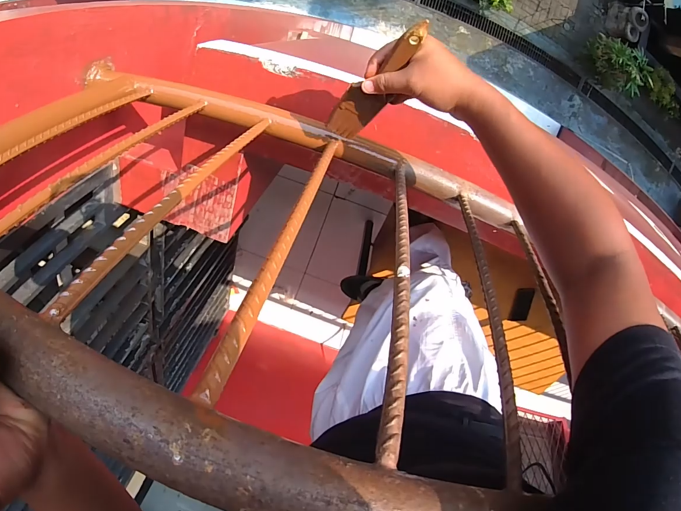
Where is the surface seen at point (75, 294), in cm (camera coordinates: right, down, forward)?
(-14.8, 2.3, 16.2)

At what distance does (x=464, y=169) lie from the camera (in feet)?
1.844

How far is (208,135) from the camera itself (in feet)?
1.943

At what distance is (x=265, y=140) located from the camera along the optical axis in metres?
0.593

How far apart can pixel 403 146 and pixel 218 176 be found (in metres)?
0.342

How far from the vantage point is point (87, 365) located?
12.7 centimetres

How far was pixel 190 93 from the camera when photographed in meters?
0.462

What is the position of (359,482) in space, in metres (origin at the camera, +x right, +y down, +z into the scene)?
(0.014, 0.100, 0.138)

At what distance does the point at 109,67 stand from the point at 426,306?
69.2cm

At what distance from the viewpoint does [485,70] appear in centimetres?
435.4

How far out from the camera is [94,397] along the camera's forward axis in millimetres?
118

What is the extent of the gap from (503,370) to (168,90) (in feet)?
1.802

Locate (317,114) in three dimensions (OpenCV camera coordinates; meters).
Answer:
(-0.030, -0.223, 0.541)

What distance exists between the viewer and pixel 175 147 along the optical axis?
2.335 ft

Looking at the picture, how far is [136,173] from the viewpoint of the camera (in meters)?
0.646
